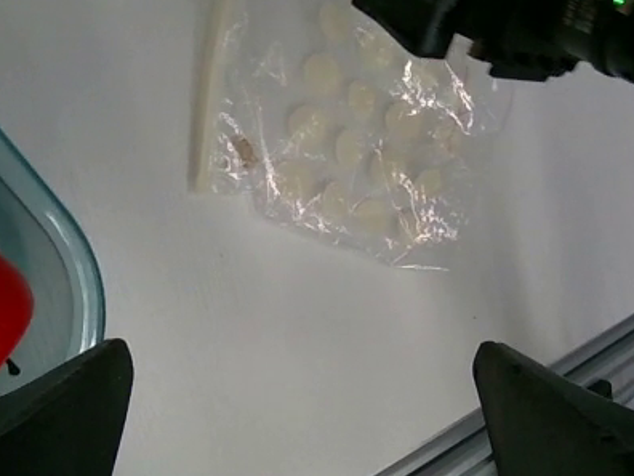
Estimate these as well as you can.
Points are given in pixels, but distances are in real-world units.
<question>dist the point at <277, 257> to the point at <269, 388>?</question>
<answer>9.6cm.</answer>
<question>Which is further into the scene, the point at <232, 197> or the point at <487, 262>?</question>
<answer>The point at <487, 262>.</answer>
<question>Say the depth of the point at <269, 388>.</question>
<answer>45.2cm.</answer>
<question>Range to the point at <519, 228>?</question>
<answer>61.5cm.</answer>
